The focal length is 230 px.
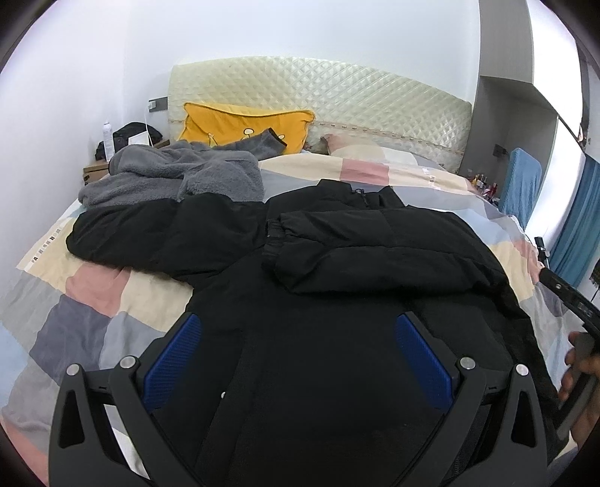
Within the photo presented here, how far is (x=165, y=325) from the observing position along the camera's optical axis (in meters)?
0.265

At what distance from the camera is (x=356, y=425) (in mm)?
143

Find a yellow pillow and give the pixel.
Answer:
[244,124]

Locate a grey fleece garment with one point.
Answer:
[168, 175]

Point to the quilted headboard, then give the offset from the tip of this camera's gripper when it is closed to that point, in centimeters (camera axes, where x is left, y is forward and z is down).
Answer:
[319, 89], offset (-10.9, 82.1, -81.6)

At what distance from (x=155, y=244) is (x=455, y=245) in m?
0.490

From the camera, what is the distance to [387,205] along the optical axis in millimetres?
505

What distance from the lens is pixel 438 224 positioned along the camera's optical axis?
331 mm

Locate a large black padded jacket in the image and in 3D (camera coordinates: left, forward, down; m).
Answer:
(319, 299), at (-0.027, 0.283, 0.066)

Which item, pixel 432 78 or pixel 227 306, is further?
pixel 432 78

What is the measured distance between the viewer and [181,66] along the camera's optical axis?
83.7cm

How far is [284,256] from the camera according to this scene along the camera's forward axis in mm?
291

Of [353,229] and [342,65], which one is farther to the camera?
[342,65]

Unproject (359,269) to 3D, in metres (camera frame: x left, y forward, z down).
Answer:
(-0.076, 0.277, 0.027)

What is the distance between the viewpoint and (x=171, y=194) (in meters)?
0.510

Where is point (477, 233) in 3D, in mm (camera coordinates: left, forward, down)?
(-557, 554, -42)

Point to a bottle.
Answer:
(108,136)

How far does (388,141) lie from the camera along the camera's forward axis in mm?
1073

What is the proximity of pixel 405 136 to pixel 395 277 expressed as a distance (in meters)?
1.109

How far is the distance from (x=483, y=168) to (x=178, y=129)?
1930 mm

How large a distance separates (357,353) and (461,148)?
1.450 m

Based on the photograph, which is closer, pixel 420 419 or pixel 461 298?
pixel 420 419
